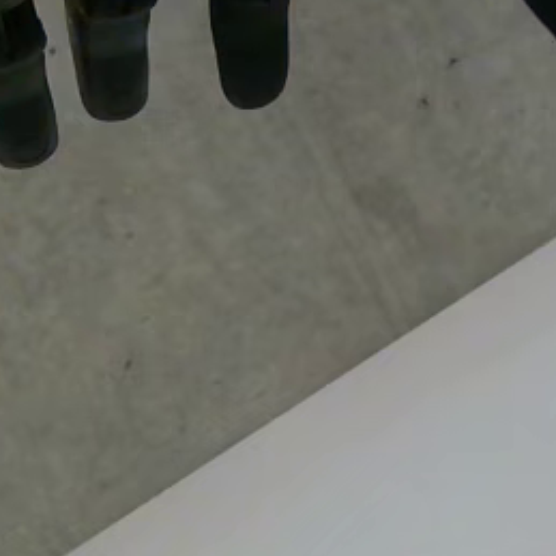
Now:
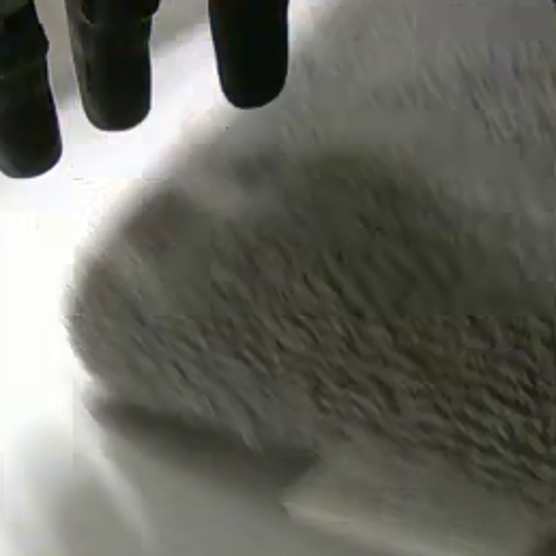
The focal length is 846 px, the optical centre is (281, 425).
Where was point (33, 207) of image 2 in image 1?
[472, 424]
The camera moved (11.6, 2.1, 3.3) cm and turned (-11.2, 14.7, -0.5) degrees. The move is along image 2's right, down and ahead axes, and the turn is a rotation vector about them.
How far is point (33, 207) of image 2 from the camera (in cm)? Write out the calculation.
Match in image 1: (472, 424)
Lens distortion: small
Corrected for the turn = (472, 424) rotated by (11.2, -14.7, 0.5) degrees = (253, 258)
Parallax in x = 253 - 33 = 220 px
Pixels from centre = 253 - 281 = -28 px
Depth = (focal length * move right - pixels from centre * move ahead) / parallax = (846 * 11.6 - (-28) * 3.3) / 220 = (9813.6 - (-92.4)) / 220 = 9906 / 220 = 45.0 cm
